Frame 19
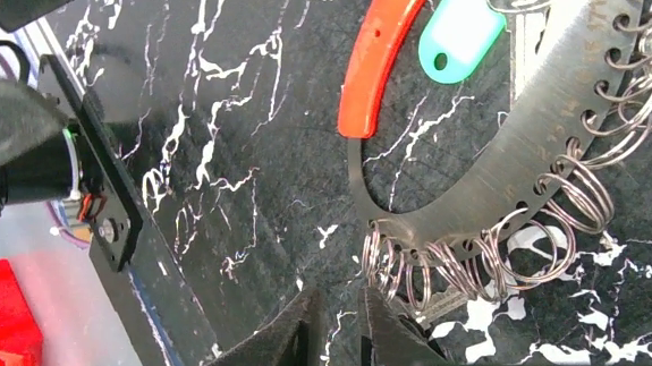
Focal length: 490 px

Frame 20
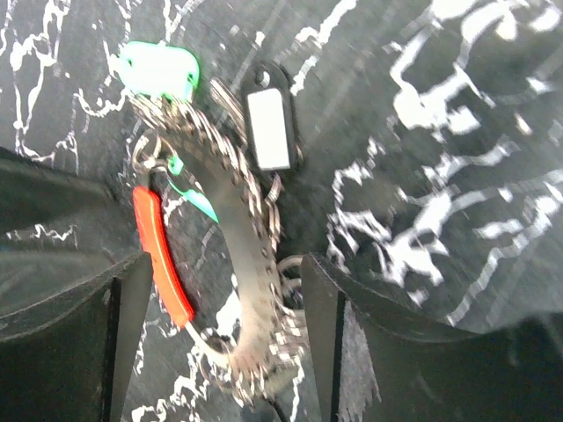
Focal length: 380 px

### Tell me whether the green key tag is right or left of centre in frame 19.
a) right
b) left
a

